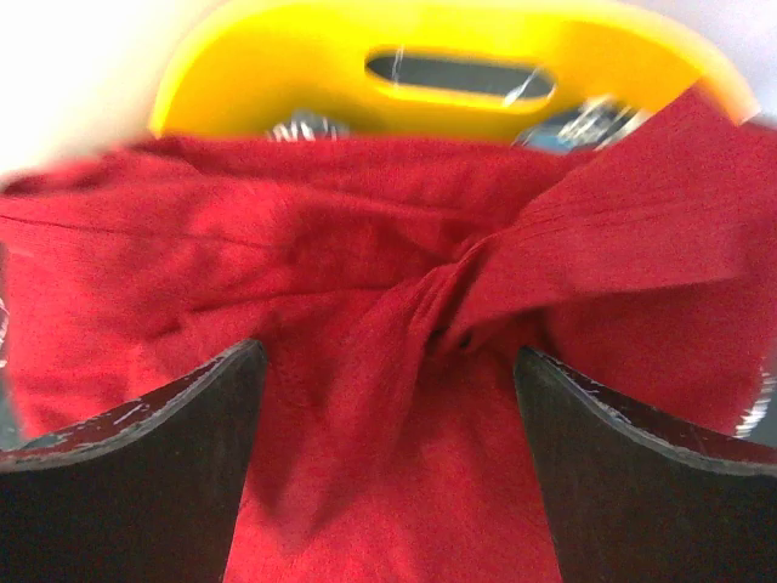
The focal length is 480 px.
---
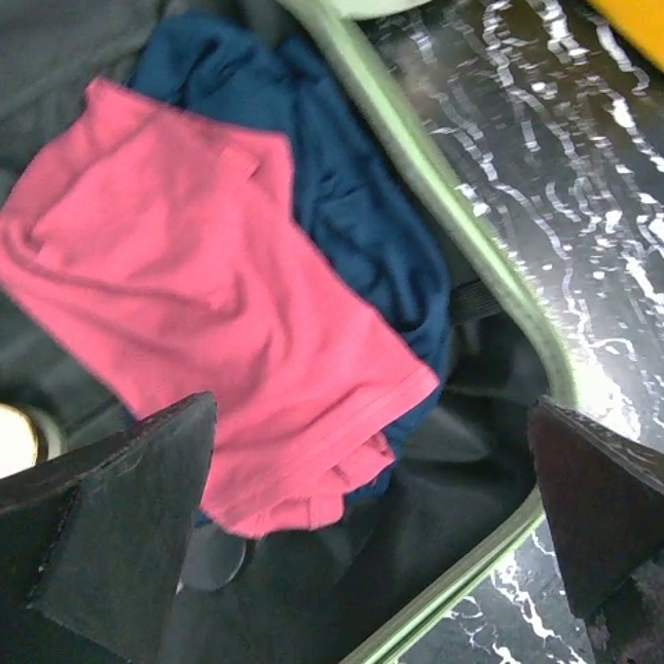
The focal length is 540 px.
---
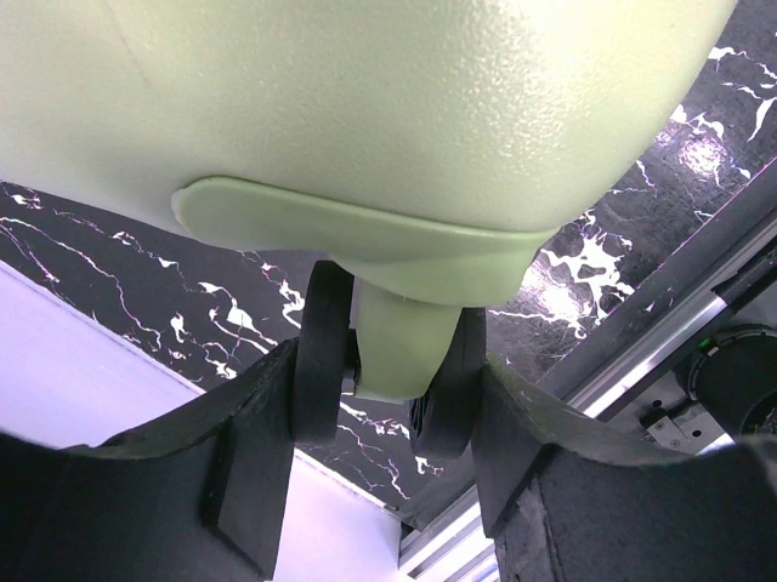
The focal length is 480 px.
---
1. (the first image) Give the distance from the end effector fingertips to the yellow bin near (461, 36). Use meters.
0.122
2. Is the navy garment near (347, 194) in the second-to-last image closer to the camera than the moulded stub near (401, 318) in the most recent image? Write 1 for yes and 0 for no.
0
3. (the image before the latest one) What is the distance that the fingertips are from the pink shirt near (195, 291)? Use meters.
0.195
